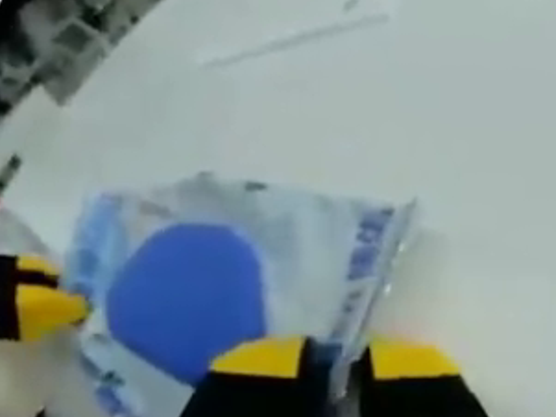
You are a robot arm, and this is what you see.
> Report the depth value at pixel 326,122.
About 212 mm
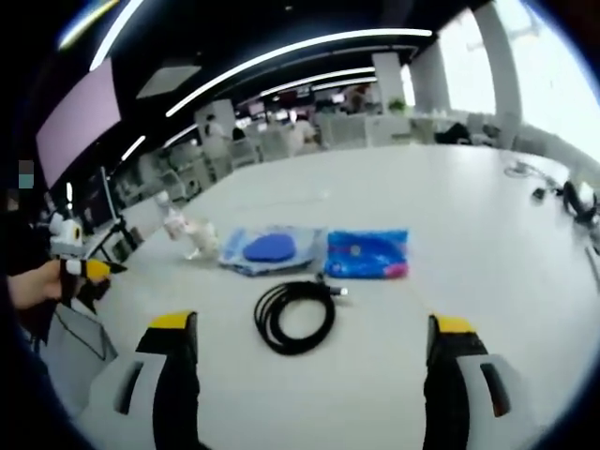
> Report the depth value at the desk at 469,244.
About 265 mm
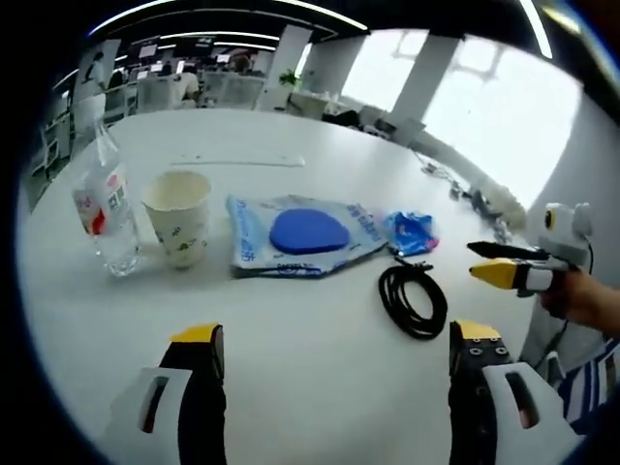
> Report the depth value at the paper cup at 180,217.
About 133 mm
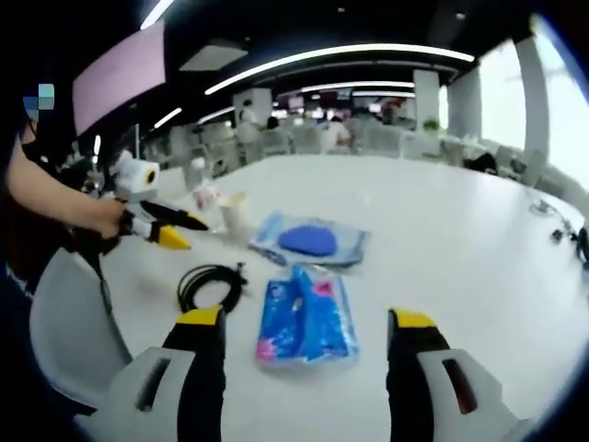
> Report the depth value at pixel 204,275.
About 293 mm
